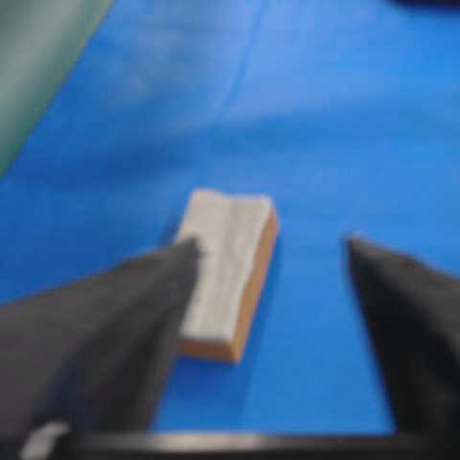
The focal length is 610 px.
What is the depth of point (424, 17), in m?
0.565
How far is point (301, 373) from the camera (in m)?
0.346
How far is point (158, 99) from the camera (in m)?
0.522
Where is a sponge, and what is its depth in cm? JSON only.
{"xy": [223, 273], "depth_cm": 35.3}
